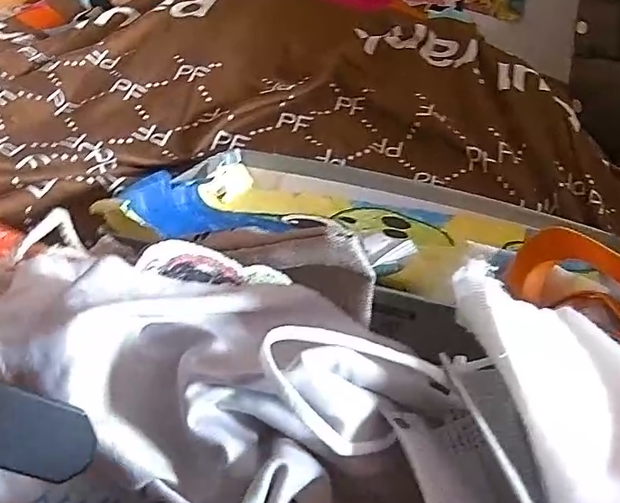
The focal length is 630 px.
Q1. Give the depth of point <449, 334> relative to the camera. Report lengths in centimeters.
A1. Depth: 31 centimeters.

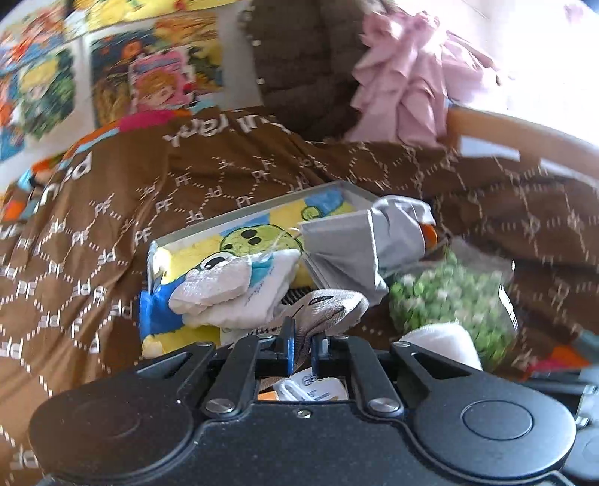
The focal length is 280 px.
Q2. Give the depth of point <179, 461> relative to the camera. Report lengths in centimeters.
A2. Depth: 4 centimeters.

